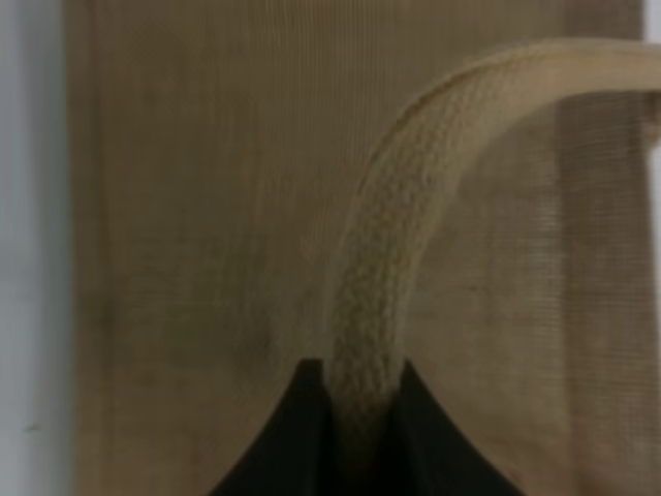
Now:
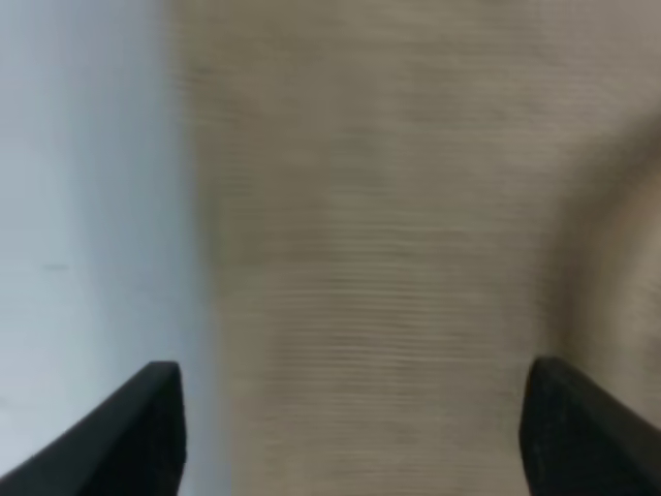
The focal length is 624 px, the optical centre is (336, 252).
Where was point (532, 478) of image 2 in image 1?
on the gripper
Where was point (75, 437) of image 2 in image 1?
on the gripper
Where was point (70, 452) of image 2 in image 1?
on the gripper
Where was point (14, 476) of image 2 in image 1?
on the gripper
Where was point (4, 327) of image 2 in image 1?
out of view
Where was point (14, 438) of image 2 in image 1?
out of view
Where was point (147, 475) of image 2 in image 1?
on the gripper
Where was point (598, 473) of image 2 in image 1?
on the gripper
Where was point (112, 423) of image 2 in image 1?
on the gripper
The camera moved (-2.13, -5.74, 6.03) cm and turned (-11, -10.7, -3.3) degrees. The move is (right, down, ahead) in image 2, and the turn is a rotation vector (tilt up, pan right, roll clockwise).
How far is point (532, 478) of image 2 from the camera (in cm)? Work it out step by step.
Same point in image 1: it moves with the camera, so can't triangulate
Estimated depth ≈ 11.9 cm
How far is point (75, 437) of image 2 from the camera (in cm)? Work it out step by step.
Same point in image 1: it moves with the camera, so can't triangulate
Estimated depth ≈ 9.2 cm
